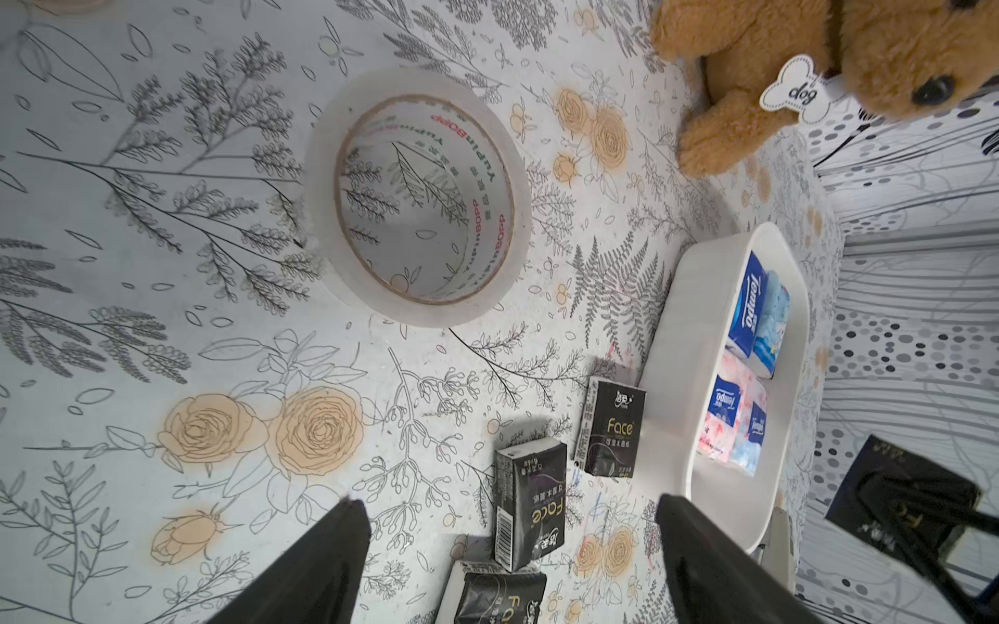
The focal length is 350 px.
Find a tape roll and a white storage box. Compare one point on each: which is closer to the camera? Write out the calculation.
Tape roll: pixel (418, 191), depth: about 18.7 cm
White storage box: pixel (733, 497), depth: about 33.3 cm
Depths: 18.7 < 33.3
Closer: tape roll
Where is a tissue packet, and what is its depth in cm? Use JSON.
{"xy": [754, 280], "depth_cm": 28.5}
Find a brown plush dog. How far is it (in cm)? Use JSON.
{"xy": [913, 53], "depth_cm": 19.9}
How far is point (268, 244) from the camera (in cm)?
15.0
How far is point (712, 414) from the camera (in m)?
0.253
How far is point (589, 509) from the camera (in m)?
0.275
